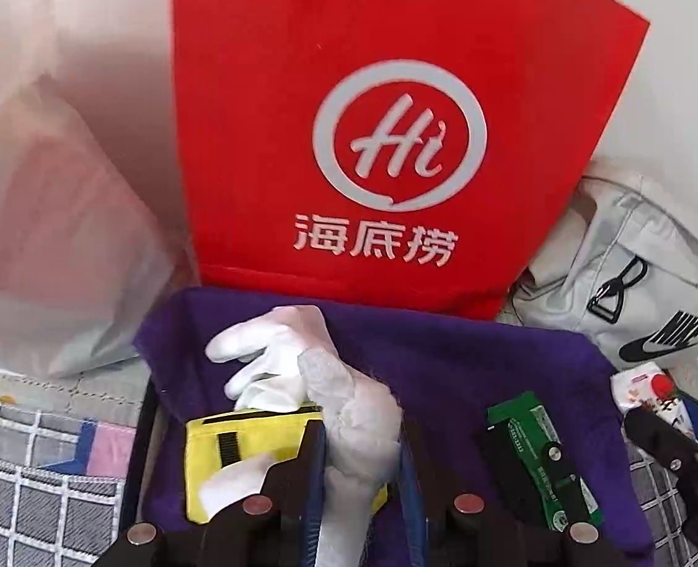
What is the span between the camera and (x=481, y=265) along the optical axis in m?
0.239

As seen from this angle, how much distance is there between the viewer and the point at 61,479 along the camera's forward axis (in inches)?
6.51

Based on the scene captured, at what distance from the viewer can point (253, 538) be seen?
0.062 meters

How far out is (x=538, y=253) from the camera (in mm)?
275

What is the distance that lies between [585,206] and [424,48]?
181 millimetres

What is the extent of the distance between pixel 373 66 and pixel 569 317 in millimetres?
248

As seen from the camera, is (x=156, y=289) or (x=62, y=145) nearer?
(x=62, y=145)

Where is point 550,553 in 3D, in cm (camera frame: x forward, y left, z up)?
(5.4, -4.1, -5.3)

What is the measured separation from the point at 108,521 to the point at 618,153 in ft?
1.693

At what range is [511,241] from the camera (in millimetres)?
226

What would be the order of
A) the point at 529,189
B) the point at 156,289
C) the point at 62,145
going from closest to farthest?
the point at 62,145, the point at 529,189, the point at 156,289

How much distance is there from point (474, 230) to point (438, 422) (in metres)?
0.129

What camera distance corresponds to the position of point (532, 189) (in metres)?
0.197

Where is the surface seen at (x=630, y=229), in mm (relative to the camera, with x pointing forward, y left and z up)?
(233, -213, 50)

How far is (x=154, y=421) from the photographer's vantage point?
0.628 ft

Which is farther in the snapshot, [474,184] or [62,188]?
[474,184]

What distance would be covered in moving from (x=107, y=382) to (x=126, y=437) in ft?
0.146

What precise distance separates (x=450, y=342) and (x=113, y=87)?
1.064ft

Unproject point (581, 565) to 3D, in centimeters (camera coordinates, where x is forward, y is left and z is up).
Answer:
(4.5, -4.3, -4.9)

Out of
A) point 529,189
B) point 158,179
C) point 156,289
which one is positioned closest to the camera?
point 529,189

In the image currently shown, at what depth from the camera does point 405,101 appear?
16.1 centimetres

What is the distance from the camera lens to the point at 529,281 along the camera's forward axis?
29.0 cm
